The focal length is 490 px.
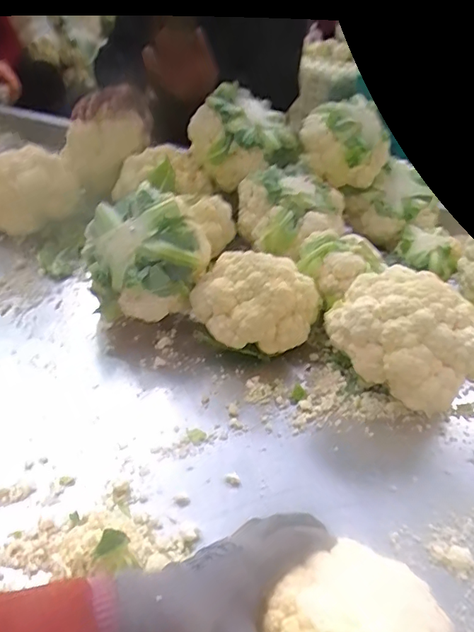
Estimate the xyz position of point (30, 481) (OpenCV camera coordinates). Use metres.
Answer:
(-0.208, 0.167, 0.491)

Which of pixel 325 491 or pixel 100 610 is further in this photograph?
pixel 325 491

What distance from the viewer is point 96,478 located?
50.7cm

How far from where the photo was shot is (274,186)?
0.830 meters

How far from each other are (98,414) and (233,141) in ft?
1.750

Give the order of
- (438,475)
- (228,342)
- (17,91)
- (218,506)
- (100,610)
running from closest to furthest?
(100,610) → (218,506) → (438,475) → (228,342) → (17,91)

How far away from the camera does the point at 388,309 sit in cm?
58.7

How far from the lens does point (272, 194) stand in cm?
82.6

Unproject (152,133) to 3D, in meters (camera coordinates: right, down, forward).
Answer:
(-0.182, -0.393, 1.049)

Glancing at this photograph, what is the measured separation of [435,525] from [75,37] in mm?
2191

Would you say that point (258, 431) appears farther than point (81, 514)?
Yes

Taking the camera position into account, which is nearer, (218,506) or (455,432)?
(218,506)

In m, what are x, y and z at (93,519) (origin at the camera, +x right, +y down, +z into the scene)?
(-0.134, 0.189, 0.454)

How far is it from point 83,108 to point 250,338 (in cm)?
63.7

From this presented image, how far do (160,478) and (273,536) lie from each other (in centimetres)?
19.4

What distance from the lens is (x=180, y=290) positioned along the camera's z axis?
661mm

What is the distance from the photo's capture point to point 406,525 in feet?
1.629

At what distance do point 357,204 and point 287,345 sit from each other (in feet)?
1.461

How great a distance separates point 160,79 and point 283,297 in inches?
23.38

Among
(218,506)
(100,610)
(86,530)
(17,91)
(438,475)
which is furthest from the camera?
(17,91)

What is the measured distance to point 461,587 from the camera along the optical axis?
451 mm

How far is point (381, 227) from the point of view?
931 mm

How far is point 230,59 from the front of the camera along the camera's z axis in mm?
1261
